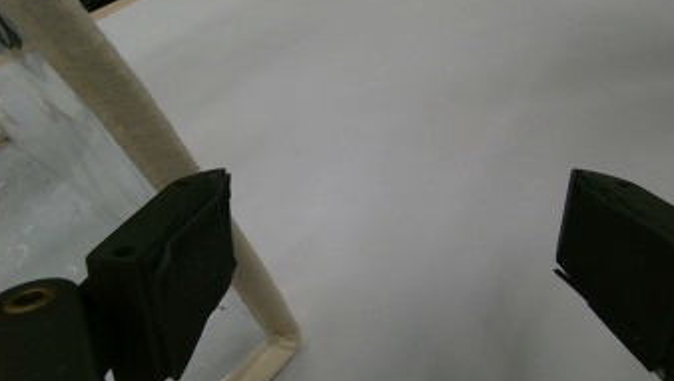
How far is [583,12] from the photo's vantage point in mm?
284

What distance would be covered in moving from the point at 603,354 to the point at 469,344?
0.04 meters

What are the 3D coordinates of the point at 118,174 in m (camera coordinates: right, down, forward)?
(-0.115, -0.008, 0.236)

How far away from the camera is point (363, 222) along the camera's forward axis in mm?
184

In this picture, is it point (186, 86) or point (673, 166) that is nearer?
point (673, 166)

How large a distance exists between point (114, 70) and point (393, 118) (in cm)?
16.7

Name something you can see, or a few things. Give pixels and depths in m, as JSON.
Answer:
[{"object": "edging", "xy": [144, 142], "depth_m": 0.092}]

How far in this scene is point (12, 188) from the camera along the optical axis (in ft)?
0.80

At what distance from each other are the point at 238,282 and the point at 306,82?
17.4 centimetres

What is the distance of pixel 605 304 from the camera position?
83 millimetres

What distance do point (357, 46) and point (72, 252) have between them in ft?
0.67

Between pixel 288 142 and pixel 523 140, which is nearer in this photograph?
pixel 523 140

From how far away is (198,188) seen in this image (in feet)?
0.28

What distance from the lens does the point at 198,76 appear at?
0.30 m

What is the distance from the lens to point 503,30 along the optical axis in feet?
0.92

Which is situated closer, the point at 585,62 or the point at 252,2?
the point at 585,62

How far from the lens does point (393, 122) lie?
22.9 centimetres

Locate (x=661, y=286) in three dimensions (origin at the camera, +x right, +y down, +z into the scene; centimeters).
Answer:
(5.5, 1.6, 6.9)
